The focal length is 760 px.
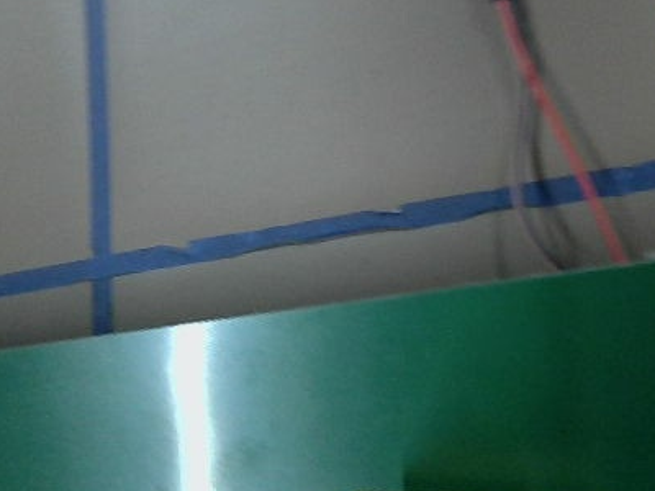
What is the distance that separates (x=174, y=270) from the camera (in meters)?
0.320

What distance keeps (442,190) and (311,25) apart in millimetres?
91

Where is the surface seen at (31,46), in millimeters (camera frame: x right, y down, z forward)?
(-138, -92, 368)

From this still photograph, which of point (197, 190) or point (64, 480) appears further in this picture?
point (197, 190)

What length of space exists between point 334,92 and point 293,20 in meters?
0.038

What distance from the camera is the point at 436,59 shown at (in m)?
0.295

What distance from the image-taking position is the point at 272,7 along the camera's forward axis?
1.067ft

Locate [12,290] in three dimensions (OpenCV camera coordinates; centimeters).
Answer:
(-14.2, 2.1, 34.8)

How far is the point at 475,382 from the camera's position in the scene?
0.200 meters

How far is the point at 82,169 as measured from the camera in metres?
0.346

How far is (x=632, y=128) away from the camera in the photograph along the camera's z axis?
264 mm

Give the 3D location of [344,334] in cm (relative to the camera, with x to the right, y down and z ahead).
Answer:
(0.5, 2.6, 21.5)

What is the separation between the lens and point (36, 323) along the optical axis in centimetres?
34.1

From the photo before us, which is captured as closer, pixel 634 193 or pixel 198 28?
pixel 634 193

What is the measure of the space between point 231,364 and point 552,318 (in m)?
0.095

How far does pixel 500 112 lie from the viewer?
0.282 meters

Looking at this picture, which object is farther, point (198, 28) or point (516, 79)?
point (198, 28)

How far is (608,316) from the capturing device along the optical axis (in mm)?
190

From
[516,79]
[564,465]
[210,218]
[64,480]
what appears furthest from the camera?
[210,218]

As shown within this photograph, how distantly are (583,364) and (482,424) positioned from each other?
31 millimetres

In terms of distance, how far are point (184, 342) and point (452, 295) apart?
8.5cm

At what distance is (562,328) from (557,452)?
1.27 inches

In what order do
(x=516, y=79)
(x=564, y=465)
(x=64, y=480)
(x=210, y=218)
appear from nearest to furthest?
(x=564, y=465), (x=64, y=480), (x=516, y=79), (x=210, y=218)
